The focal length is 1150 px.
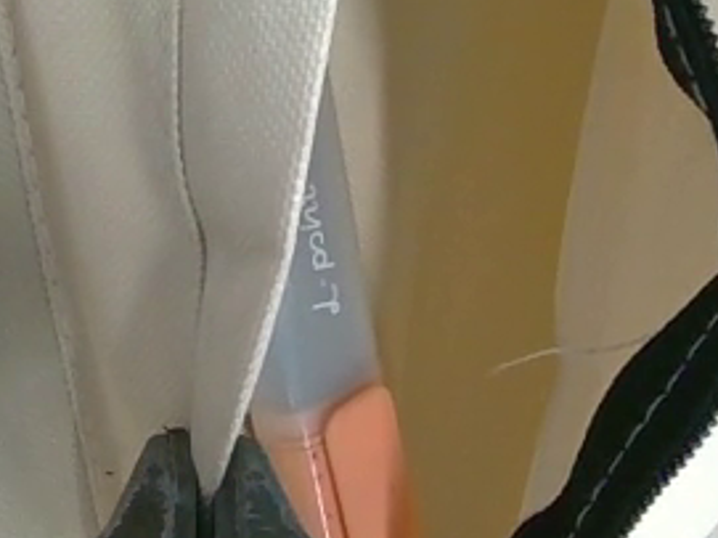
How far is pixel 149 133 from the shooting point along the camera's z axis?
14.1cm

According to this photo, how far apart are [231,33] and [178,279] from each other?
0.108ft

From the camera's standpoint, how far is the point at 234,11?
128mm

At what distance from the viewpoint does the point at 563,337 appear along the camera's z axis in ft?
0.620

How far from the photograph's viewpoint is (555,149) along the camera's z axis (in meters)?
0.185

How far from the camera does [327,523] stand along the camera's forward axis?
0.174 meters

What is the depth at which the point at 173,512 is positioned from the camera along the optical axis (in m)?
0.111

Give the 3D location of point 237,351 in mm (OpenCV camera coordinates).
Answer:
(-14, 9, 131)

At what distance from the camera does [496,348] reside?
0.621 feet

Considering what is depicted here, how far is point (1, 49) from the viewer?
0.149 meters

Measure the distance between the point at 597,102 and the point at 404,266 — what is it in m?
0.039

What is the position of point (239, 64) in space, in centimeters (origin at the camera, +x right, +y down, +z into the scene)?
(-1.4, -2.3, 12.9)

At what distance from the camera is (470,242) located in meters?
0.188

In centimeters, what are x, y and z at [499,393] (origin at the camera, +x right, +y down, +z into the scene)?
(2.2, 2.0, 18.9)

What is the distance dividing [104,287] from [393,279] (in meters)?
0.053
